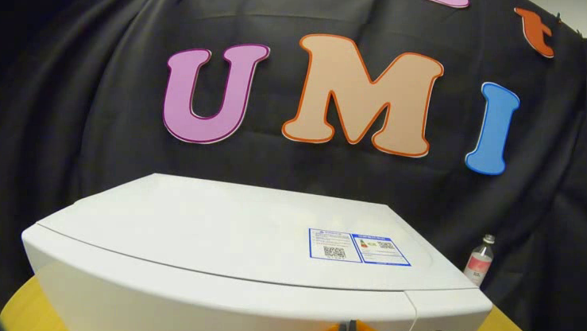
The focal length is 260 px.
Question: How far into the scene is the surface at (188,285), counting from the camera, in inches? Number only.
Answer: 4.9

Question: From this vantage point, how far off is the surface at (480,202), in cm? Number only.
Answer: 53.3

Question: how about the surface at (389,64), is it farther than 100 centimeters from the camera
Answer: No.

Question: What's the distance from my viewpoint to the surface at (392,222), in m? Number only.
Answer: 0.277

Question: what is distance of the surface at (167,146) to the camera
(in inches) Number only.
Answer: 24.7

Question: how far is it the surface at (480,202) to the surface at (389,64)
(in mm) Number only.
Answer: 468

